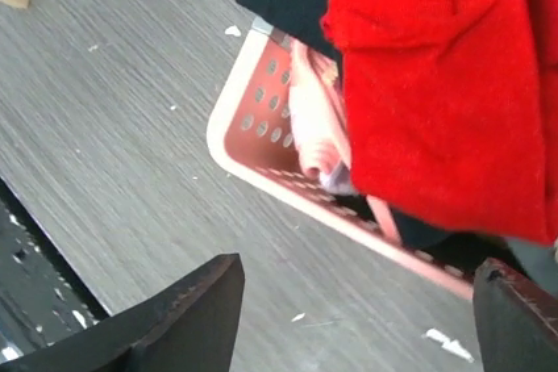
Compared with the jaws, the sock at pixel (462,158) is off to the right.
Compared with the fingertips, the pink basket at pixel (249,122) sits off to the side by 5.4 centimetres to the left.
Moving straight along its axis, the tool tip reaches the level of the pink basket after 13.0 centimetres.
